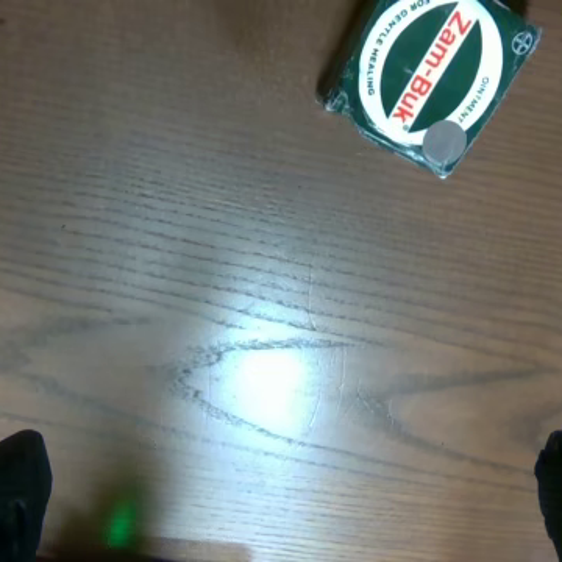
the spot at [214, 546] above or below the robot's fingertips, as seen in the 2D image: below
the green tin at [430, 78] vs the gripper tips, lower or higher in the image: higher
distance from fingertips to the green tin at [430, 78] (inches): 6.2
